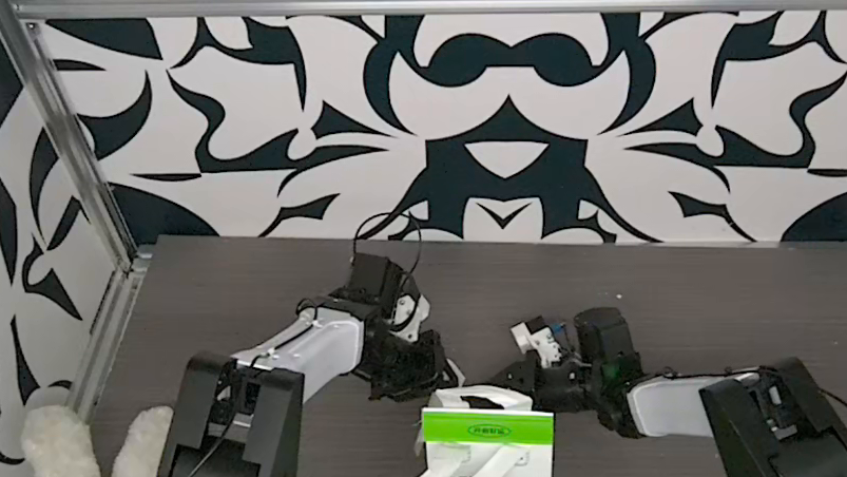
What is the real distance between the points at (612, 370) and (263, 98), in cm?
58.5
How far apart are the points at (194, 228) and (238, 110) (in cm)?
23.1
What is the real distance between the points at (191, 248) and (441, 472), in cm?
72.6
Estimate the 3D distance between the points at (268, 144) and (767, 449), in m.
0.80
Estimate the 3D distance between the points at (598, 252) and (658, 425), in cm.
47.9
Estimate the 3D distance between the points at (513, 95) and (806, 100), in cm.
39.7
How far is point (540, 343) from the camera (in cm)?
104.0
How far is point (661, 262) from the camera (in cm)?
125.4
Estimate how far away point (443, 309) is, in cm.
104.8
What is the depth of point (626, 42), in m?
1.02
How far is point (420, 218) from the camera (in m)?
1.23
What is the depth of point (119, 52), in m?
1.01
